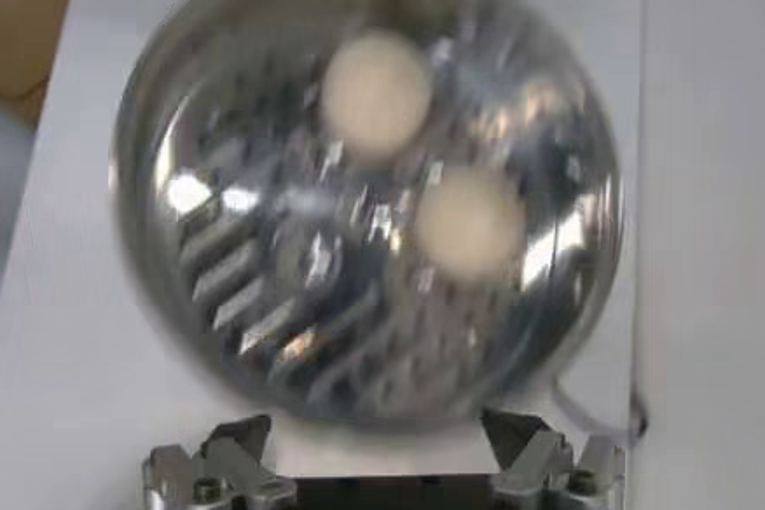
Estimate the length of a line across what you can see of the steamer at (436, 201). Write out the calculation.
Real size ≈ 28.8 cm
Edge pixels: (117, 201), (620, 201)
Size in the image = 620 - 117 = 503 px
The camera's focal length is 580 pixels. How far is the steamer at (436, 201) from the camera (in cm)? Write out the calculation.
Depth = focal length · real size / size in the image = 580 · 28.8 / 503 = 33.2 cm
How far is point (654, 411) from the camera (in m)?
0.55
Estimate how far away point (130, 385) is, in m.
0.49
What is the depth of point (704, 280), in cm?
57.5
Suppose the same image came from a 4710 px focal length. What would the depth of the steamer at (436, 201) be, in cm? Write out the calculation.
Depth = focal length · real size / size in the image = 4710 · 28.8 / 503 = 269.7 cm
